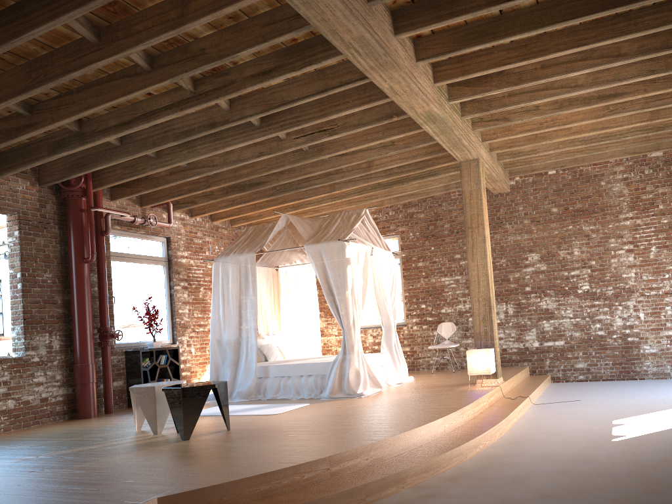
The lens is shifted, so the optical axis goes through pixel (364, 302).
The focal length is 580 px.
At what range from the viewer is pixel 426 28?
4.91 meters

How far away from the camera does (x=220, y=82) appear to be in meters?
5.72

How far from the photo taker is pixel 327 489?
3.90 metres

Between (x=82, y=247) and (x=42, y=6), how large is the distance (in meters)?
4.09

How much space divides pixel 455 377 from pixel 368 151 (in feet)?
12.4

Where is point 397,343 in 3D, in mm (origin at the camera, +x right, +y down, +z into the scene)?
(521, 661, 9220)

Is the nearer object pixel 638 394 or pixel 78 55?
pixel 78 55

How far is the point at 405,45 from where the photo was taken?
17.3ft

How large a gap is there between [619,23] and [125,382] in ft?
25.3

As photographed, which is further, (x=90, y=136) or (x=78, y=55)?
(x=90, y=136)

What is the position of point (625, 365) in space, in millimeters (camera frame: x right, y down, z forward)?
(4333, 1050, 9627)

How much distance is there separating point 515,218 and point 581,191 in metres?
1.18

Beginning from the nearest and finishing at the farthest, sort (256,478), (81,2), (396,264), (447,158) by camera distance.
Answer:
1. (256,478)
2. (81,2)
3. (447,158)
4. (396,264)

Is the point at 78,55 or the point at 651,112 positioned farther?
the point at 651,112

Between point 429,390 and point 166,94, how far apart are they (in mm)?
4773

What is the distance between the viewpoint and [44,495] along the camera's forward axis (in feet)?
12.1

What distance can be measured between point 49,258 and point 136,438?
3.35m

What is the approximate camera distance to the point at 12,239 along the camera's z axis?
732cm

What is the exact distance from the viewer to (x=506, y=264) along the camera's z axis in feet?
34.2

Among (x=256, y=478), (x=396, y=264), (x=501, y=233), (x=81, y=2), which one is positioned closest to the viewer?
(x=256, y=478)

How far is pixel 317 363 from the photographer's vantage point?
7.99 metres

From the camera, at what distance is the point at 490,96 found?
6995 millimetres

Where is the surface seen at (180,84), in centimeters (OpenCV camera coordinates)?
(-180, -212, 564)
